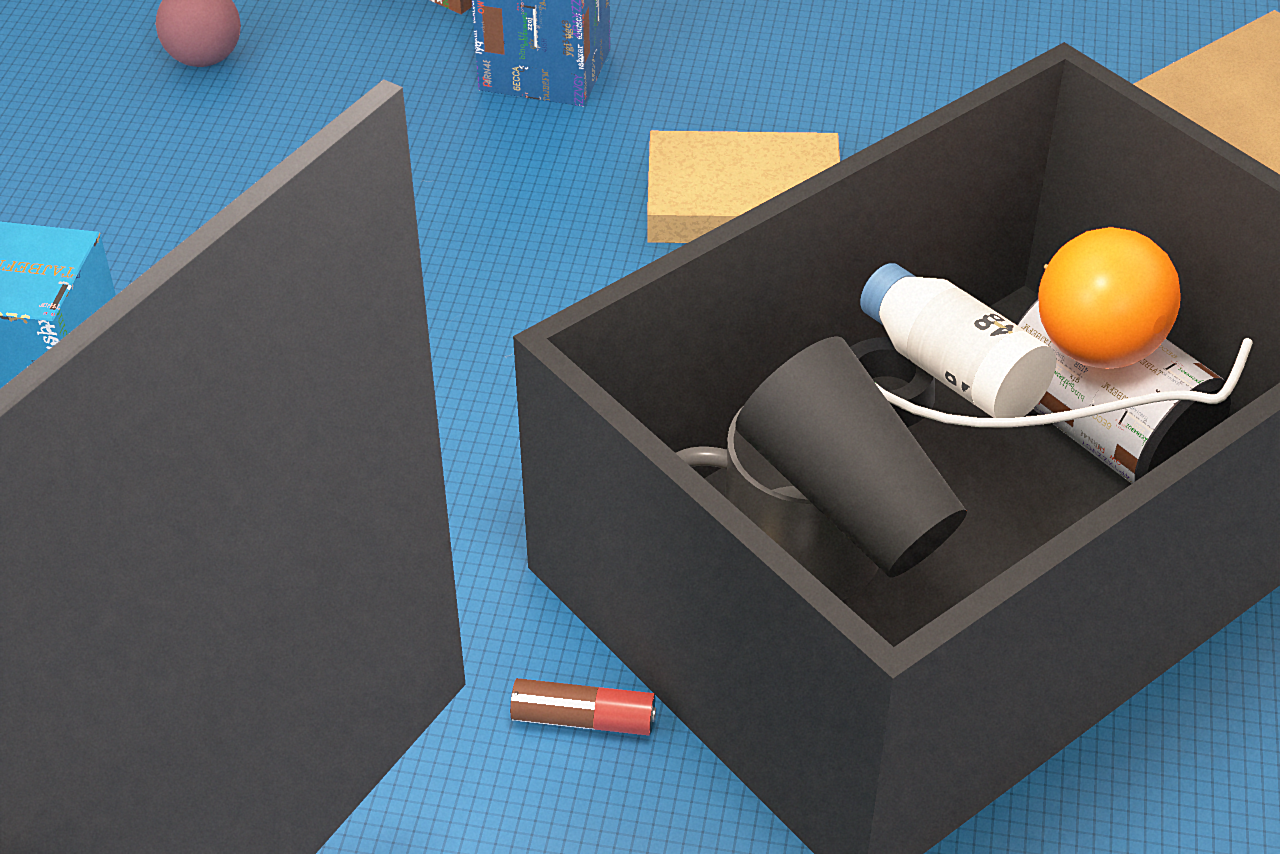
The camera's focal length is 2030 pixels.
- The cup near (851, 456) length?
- 4.5 inches
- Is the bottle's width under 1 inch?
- Nope
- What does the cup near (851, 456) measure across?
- 2.3 inches
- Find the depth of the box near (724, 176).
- 50.4 inches
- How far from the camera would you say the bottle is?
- 39.2 inches
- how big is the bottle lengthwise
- 4.2 inches
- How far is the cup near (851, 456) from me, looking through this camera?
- 37.7 inches
